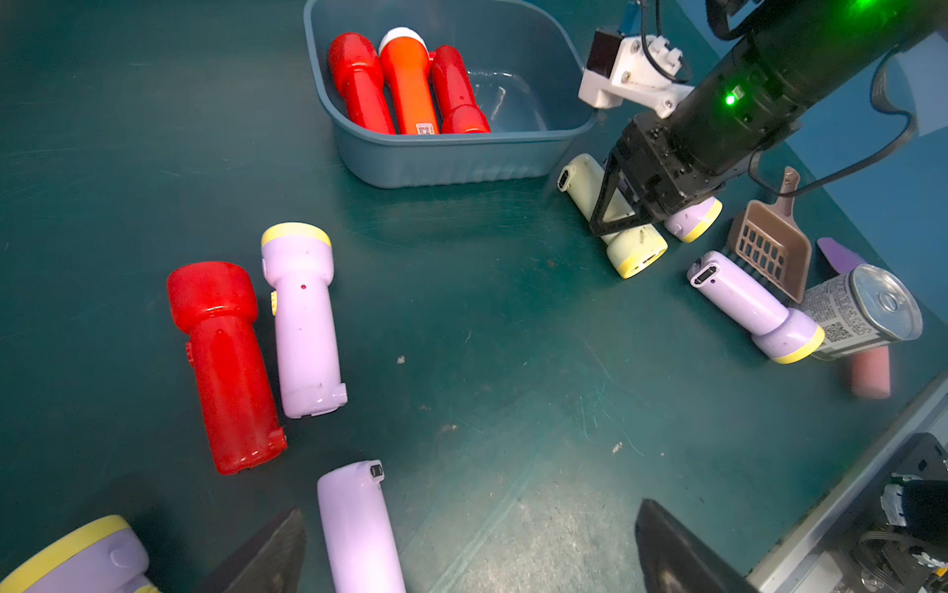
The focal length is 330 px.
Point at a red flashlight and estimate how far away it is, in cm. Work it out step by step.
Pixel: (212, 297)
Edge pixels: (201, 263), (258, 464)
Span in pixels = √((258 - 201)² + (464 - 263)²) = 209 px
True span ≈ 11.5 cm
Depth = focal length · true span / span in pixels = 330 · 11.5 / 209 = 18.2 cm
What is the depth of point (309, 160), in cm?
28.4
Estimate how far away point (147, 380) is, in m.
0.21
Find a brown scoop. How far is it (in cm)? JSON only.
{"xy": [768, 241], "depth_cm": 37.3}
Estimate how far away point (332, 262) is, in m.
0.23
